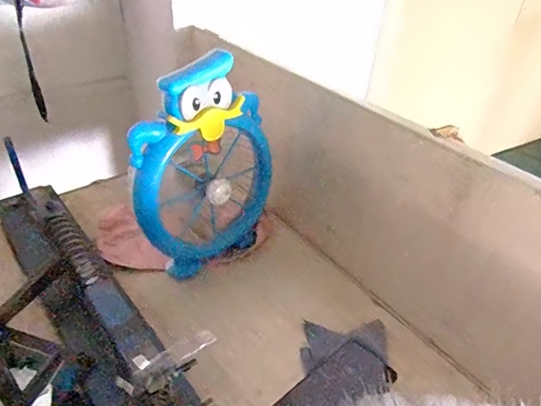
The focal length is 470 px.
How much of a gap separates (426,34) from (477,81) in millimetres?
482

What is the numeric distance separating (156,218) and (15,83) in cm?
74.2

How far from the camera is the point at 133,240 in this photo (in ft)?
2.79

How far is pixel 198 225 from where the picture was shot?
73.3 centimetres

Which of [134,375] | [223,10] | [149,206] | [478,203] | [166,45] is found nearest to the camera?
[134,375]

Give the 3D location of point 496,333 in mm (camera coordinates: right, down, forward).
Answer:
(269, 157, 563)

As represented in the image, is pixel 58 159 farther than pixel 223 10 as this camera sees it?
Yes

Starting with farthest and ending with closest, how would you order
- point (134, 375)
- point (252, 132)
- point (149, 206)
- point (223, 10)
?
point (223, 10)
point (252, 132)
point (149, 206)
point (134, 375)

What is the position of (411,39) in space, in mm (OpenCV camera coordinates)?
(549, -635, 1937)

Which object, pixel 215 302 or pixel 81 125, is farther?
pixel 81 125

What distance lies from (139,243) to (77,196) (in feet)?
0.55

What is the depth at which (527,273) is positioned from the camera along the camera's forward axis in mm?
519

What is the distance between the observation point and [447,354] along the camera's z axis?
62.0cm

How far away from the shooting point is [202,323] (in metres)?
0.67

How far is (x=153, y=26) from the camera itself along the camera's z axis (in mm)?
1238

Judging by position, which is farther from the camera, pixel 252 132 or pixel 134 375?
pixel 252 132

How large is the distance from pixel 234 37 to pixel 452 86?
57.70 inches

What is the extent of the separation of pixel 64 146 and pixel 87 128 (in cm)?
8.9

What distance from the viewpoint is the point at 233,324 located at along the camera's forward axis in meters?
0.67

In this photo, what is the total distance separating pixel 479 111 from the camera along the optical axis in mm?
2439

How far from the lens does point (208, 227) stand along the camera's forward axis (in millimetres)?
744

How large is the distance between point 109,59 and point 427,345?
105.4 cm

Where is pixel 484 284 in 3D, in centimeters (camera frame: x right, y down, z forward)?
(25.3, 9.8, 56.4)
